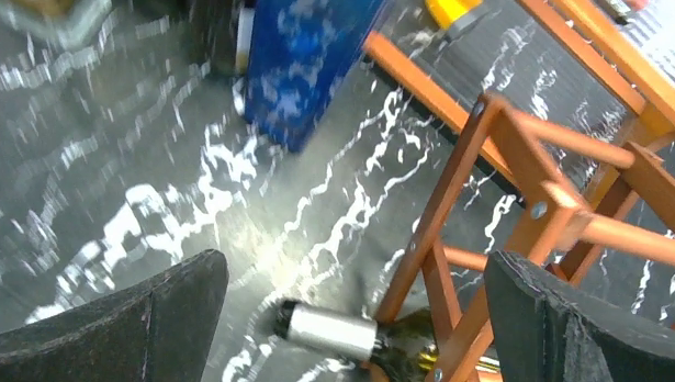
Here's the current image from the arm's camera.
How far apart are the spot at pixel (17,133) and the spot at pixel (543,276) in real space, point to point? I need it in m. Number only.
0.381

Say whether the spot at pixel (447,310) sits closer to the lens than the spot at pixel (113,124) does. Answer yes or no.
yes

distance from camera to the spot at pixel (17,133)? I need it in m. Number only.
0.363

